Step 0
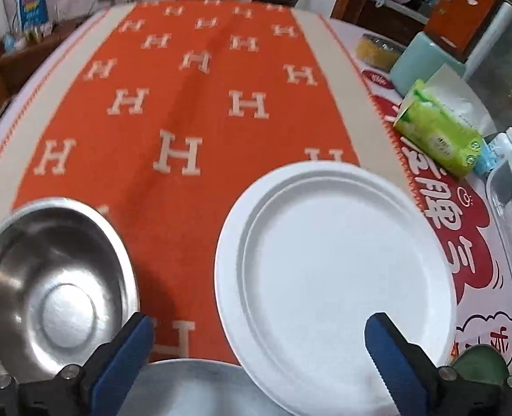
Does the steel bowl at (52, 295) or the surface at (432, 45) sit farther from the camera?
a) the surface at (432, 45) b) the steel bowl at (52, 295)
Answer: a
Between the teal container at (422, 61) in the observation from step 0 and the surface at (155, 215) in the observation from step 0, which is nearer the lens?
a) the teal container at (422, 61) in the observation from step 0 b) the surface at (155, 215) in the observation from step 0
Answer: b
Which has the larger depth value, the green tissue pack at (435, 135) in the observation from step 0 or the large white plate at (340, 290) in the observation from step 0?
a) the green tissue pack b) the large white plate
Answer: a
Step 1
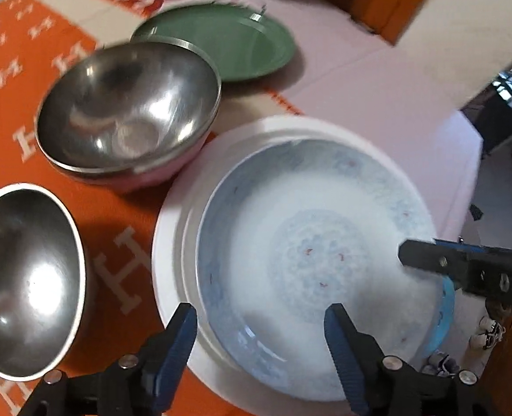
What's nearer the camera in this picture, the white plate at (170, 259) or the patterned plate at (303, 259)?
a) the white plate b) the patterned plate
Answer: a
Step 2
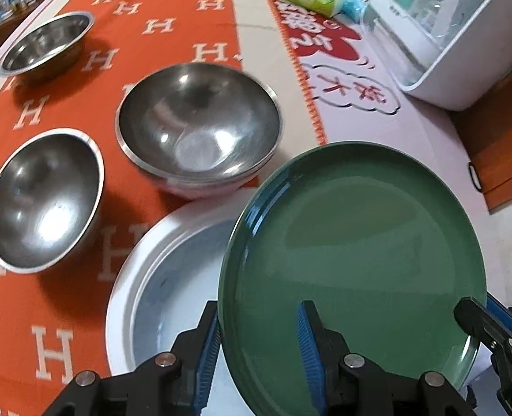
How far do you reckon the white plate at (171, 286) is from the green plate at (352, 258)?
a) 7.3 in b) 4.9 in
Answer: b
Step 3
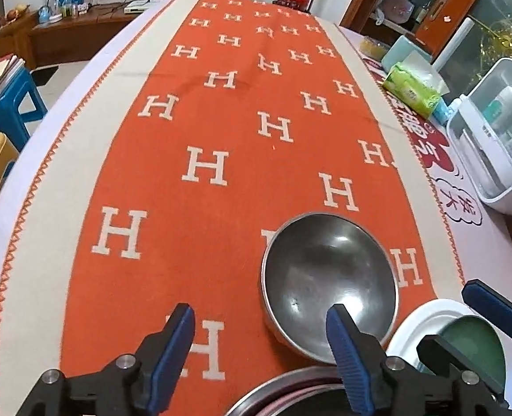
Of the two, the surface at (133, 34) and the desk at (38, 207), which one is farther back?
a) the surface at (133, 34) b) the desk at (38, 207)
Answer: a
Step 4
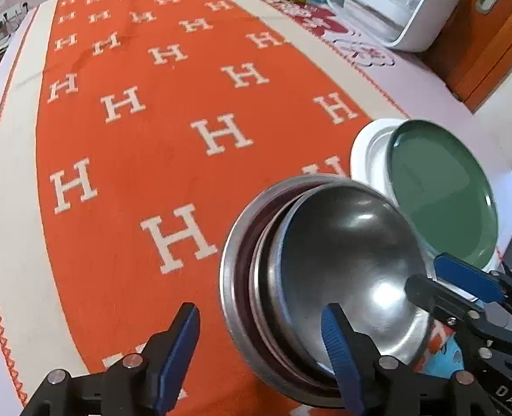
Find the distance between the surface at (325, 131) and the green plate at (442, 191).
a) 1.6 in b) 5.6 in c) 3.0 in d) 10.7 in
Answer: b
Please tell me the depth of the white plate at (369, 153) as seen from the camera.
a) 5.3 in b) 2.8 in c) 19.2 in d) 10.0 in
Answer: d
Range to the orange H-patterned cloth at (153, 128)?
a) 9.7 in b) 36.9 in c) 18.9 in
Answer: a
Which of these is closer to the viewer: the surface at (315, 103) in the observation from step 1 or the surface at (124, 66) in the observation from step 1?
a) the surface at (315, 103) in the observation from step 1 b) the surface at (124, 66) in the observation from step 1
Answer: b
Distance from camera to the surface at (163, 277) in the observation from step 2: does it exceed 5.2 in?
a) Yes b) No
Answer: a
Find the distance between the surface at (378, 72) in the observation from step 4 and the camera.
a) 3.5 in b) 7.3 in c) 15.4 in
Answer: c
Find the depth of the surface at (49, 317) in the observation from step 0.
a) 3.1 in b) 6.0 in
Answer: b
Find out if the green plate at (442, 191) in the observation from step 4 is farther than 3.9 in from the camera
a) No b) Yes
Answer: b
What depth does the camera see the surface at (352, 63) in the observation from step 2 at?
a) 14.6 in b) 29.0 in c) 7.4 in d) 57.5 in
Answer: a
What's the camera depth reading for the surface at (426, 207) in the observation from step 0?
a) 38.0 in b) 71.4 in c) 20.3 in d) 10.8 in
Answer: d
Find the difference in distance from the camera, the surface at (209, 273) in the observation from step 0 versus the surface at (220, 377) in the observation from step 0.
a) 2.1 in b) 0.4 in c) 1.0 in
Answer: a
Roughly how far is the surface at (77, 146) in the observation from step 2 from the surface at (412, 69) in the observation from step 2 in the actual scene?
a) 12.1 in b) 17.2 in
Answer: b
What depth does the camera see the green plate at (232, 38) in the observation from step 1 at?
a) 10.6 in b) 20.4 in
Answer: a
